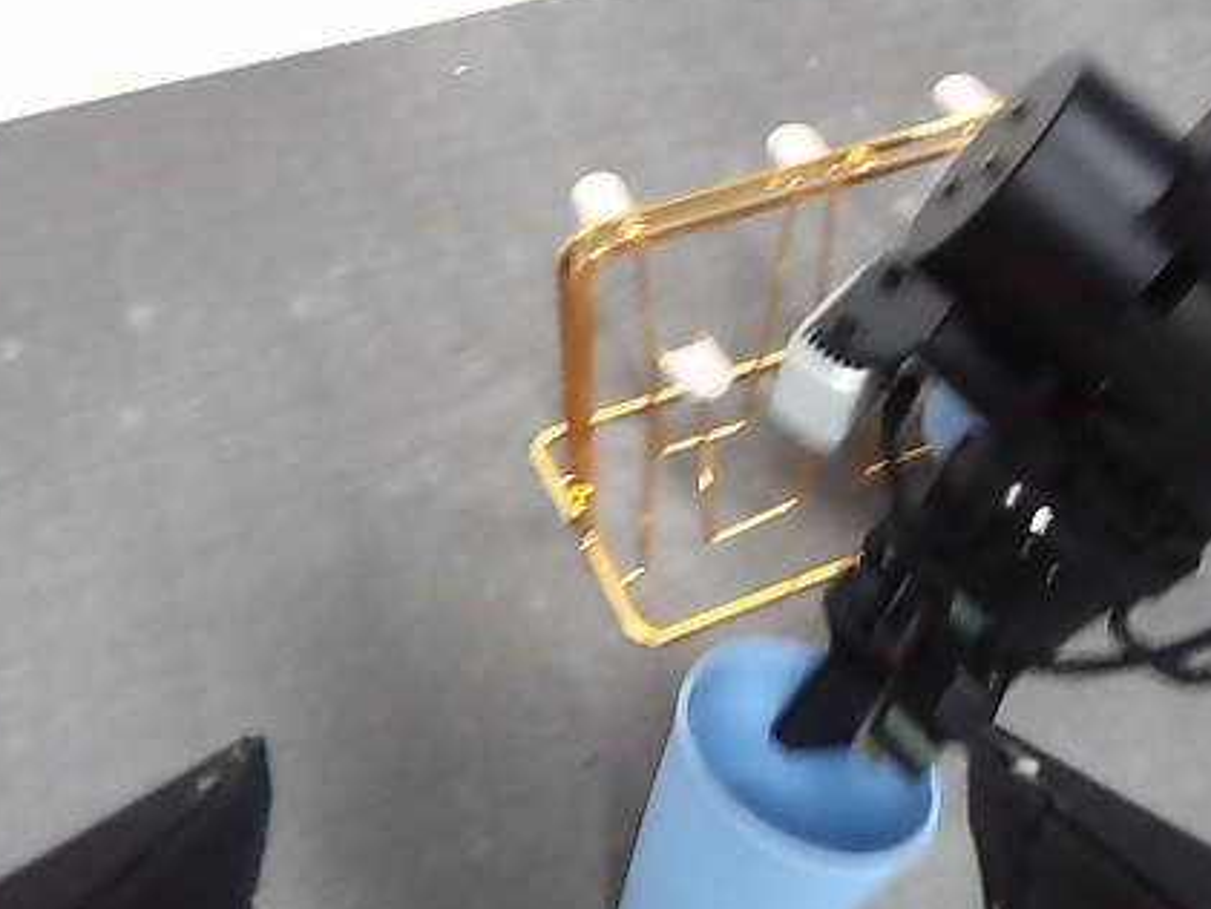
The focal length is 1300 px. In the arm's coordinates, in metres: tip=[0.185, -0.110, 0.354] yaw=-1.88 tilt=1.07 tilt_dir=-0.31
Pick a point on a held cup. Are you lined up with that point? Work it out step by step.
Held cup: at (757, 870)
Going straight down, the gripper lands: below the image
Gap right in the image ≈ 0.038 m
Gap up in the image ≈ 0.097 m
Image right, in the arm's axes = (cos(yaw), sin(yaw)) = (cos(-1.88), sin(-1.88)) = (-0.304, -0.953)
Image up, in the arm's axes = (-sin(yaw), cos(yaw)) = (0.953, -0.304)
Move = gap right × image right + gap up × image up = 0.038 × (-0.304, -0.953) + 0.097 × (0.953, -0.304) = (0.081, -0.066) m
Goal = tip + move = (0.185, -0.110) + (0.081, -0.066) = (0.266, -0.176) m
Length of the move = √(0.081² + (-0.066)²) = 0.104 m
Lined up (within 0.02 m)? 0.104 ≥ 0.02, so no
